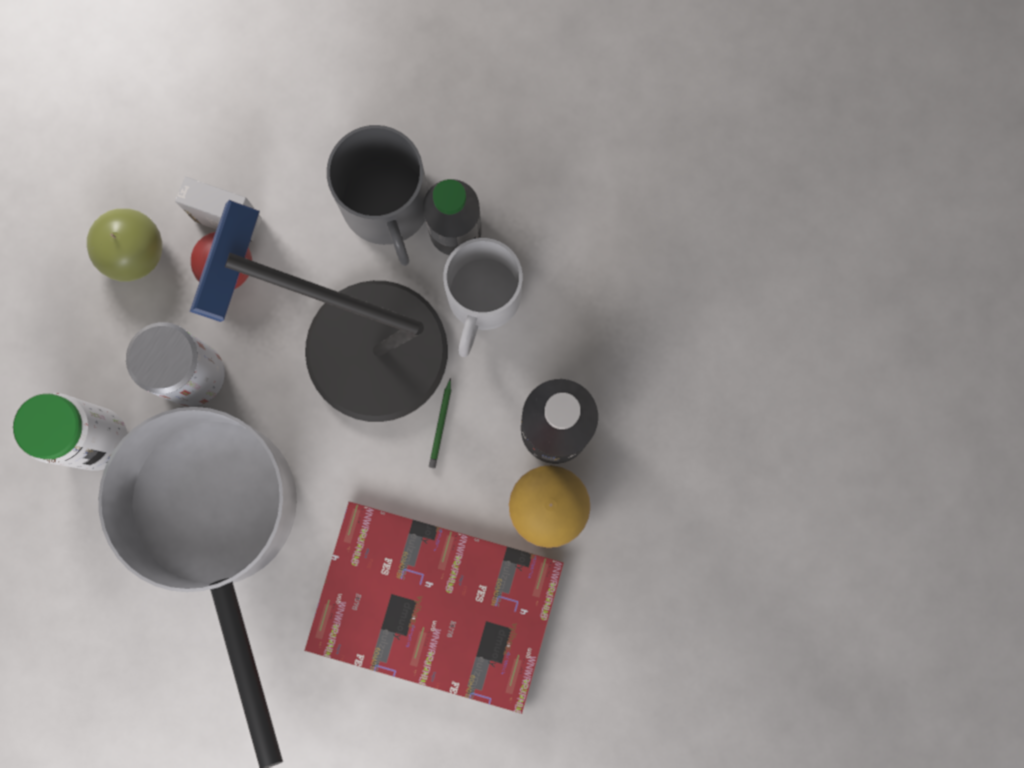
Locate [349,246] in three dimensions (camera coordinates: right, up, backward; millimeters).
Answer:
(-165, 140, -1333)

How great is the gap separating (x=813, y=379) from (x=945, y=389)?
5.22 inches

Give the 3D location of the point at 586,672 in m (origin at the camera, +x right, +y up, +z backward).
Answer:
(0.073, -0.282, -1.282)

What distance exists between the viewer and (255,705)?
1.17 meters

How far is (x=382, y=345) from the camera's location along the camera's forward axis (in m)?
1.23

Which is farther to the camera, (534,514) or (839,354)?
(839,354)

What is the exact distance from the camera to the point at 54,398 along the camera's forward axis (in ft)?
3.82

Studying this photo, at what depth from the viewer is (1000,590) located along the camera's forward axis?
1292mm

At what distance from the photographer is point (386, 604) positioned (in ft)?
4.17

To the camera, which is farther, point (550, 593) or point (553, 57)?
point (553, 57)

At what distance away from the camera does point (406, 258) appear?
1261 mm

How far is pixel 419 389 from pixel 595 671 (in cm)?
32.6

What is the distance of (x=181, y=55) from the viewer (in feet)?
4.45

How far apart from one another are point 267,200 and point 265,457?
26.3cm

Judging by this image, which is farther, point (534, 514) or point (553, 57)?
point (553, 57)

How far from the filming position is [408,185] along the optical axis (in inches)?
52.62

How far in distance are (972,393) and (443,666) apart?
0.59 meters
